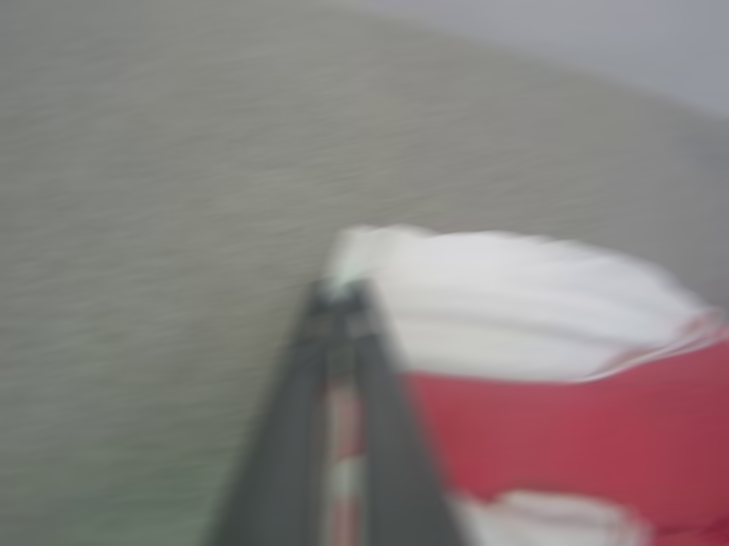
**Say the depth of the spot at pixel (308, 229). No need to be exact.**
about 7 inches

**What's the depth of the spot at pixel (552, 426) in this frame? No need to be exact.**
about 7 inches

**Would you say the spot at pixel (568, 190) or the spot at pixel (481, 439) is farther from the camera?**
the spot at pixel (568, 190)

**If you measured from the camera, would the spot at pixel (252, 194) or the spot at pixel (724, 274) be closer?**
the spot at pixel (252, 194)

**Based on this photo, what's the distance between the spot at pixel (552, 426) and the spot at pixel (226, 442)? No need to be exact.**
about 6 inches

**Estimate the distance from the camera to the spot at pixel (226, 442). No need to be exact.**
about 6 inches

